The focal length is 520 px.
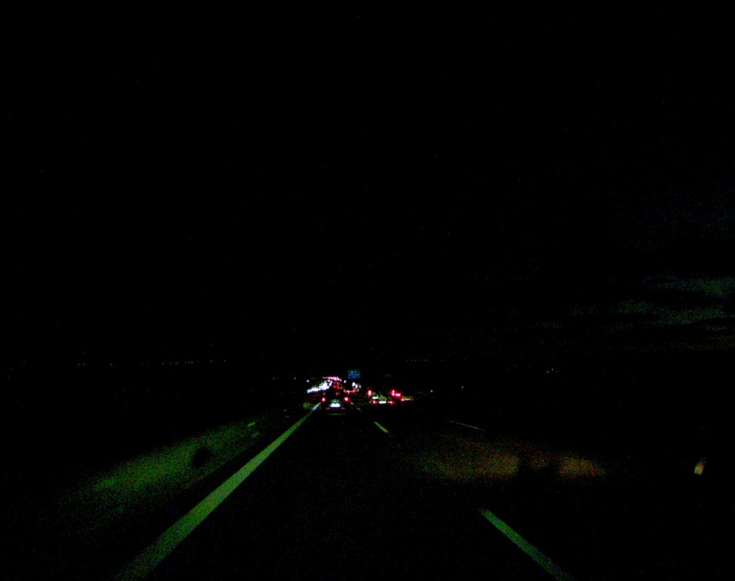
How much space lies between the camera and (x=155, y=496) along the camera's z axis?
6.30m

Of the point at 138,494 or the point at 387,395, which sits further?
the point at 387,395

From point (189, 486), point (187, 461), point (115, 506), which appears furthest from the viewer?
point (187, 461)

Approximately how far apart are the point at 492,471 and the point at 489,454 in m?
2.45

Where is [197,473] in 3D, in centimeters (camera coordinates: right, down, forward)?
(-285, 299, 829)

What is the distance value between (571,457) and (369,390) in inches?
1120

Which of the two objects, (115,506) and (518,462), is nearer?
(115,506)

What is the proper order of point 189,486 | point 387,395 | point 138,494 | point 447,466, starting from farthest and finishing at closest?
point 387,395
point 447,466
point 189,486
point 138,494

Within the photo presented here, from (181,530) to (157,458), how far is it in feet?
6.30

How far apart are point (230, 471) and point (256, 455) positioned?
2.47 metres

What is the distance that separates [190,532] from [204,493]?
2167mm

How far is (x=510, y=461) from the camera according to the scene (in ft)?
33.8

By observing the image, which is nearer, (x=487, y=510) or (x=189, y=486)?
(x=487, y=510)

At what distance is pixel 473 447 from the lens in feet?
42.4

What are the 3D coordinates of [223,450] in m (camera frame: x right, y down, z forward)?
(-3.09, 3.34, 10.74)

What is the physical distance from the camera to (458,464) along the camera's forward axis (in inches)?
396

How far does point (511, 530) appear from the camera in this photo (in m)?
5.37

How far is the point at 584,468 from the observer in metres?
9.35

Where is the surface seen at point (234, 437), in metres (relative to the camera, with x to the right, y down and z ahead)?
(-3.26, 3.52, 12.40)

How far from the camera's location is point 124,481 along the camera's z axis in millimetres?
5760

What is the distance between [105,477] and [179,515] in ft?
3.41

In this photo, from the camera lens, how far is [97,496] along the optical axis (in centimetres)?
494

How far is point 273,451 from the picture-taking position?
12.3 meters
